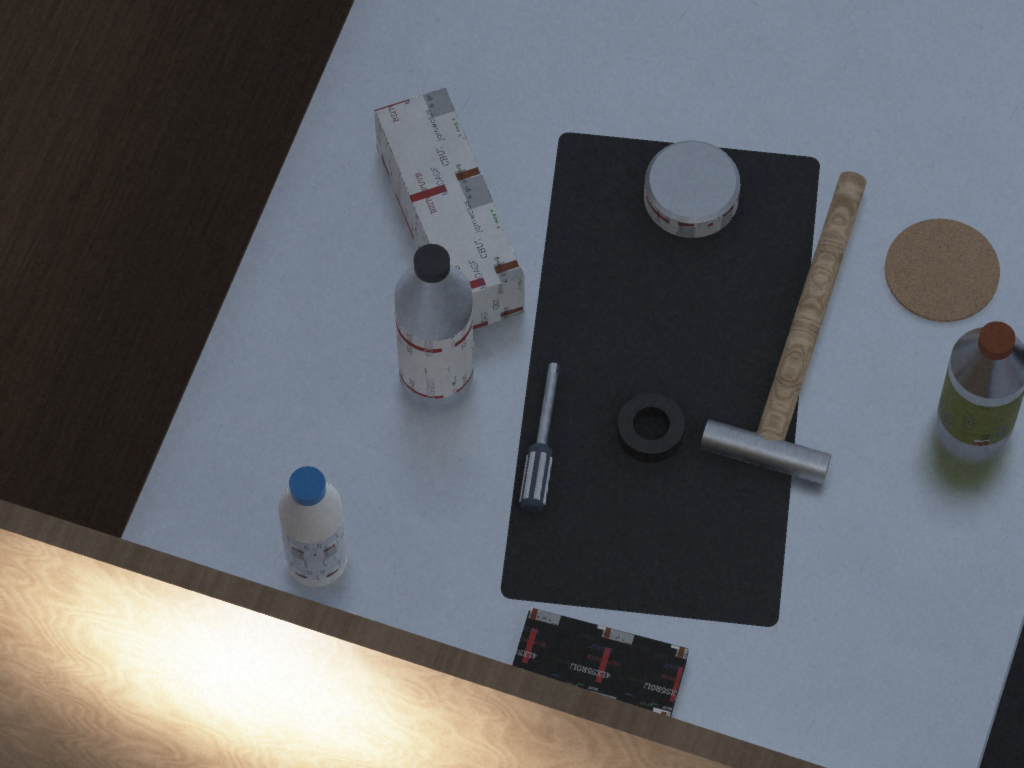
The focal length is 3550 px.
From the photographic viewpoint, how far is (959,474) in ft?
10.077

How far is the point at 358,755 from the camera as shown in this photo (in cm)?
256.2

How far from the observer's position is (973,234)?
317.2cm

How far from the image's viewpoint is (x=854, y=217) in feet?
10.383

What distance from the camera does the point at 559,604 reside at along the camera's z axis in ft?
9.900

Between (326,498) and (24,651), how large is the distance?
38.1 cm

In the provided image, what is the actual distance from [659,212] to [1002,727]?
98.5cm

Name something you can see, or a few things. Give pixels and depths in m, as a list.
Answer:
- box (449, 200): 3.111 m

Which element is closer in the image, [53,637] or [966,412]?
[53,637]

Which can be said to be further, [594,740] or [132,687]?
[132,687]

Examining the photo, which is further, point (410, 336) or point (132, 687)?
point (410, 336)

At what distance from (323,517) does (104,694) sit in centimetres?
34.2

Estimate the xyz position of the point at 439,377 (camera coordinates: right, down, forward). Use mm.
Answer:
(-62, -6, 3051)

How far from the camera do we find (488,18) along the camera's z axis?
327.7cm

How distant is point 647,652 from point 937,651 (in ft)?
0.810

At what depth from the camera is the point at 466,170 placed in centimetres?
312.4

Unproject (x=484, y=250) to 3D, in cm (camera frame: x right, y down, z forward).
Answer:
(-2.4, -11.6, 308.9)

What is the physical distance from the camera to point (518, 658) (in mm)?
2971
